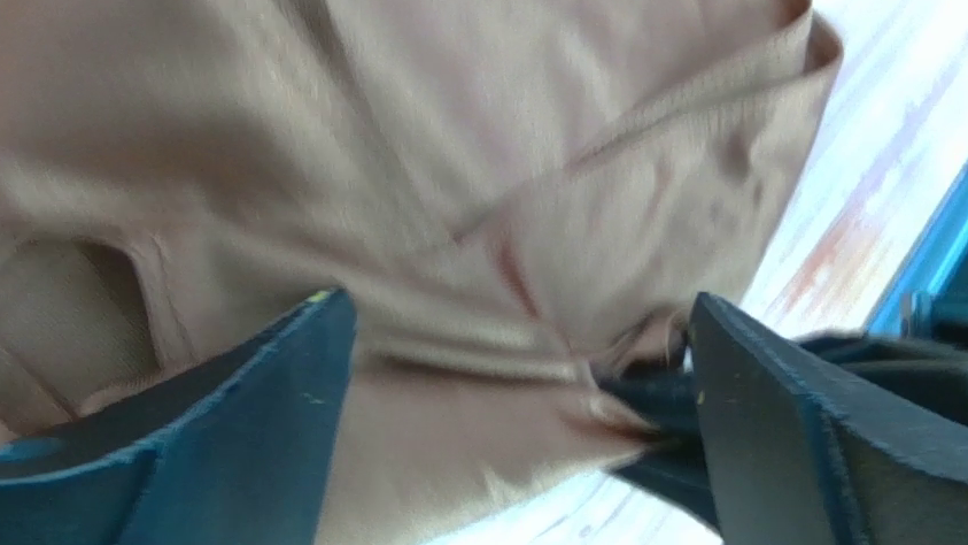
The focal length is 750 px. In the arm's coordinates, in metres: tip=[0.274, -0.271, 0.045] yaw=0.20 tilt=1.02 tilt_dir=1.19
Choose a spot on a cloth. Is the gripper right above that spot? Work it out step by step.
Cloth: at (403, 51)
Spot straight below the gripper: (409, 285)
Gap right in the image ≈ -0.002 m
Gap up in the image ≈ 0.056 m
Image right, in the arm's axes = (cos(yaw), sin(yaw)) = (cos(0.20), sin(0.20)) = (0.980, 0.199)
Image up, in the arm's axes = (-sin(yaw), cos(yaw)) = (-0.199, 0.980)
Move = gap right × image right + gap up × image up = -0.002 × (0.980, 0.199) + 0.056 × (-0.199, 0.980) = (-0.013, 0.054) m
Target = tip + move = (0.274, -0.271) + (-0.013, 0.054) = (0.261, -0.217) m
Length of the move = √((-0.013)² + 0.054²) = 0.056 m
Lined up (within 0.02 m)? 0.056 ≥ 0.02, so no
